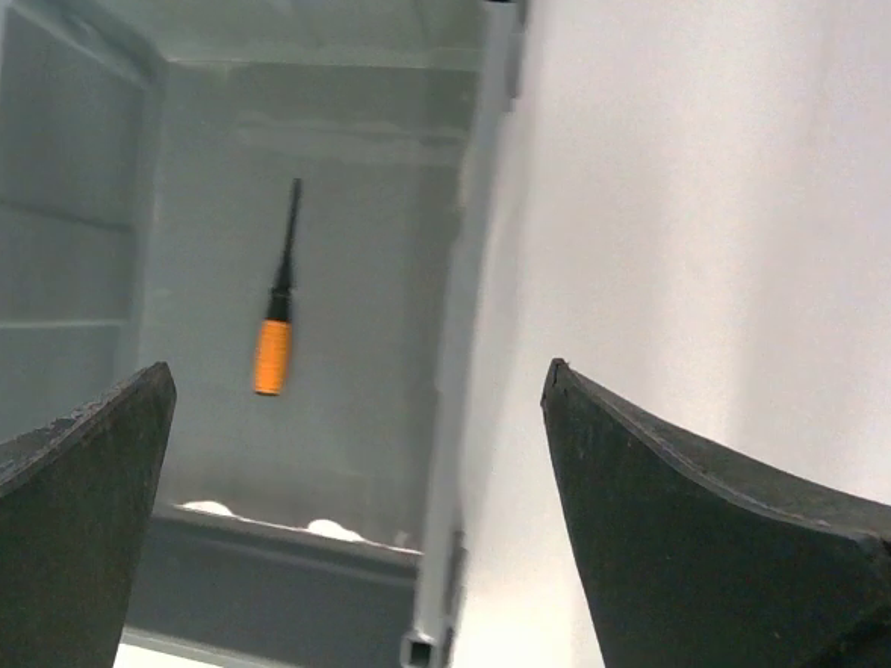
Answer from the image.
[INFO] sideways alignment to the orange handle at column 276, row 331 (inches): 2.5 left
